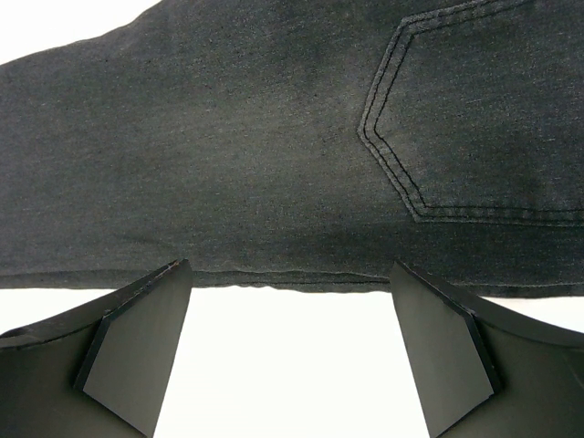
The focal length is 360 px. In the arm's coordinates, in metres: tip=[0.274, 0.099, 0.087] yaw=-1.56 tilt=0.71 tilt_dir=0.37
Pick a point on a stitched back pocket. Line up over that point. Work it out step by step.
Stitched back pocket: pixel (484, 119)
Going straight down, the gripper lands at: (329, 225)
Offset right in the image ≈ 0.082 m
Offset up in the image ≈ 0.062 m
Image right, in the arm's axes = (cos(yaw), sin(yaw)) = (cos(-1.56), sin(-1.56)) = (0.011, -1.000)
Image up, in the arm's axes = (-sin(yaw), cos(yaw)) = (1.000, 0.011)
Move = offset right · image right + offset up · image up = 0.082 · (0.011, -1.000) + 0.062 · (1.000, 0.011) = (0.063, -0.081) m
New position = tip + move = (0.274, 0.099) + (0.063, -0.081) = (0.337, 0.018) m
Distance to move = √(0.063² + (-0.081)²) = 0.103 m
Lined up before the move (within 0.02 m)? 0.103 ≥ 0.02, so no
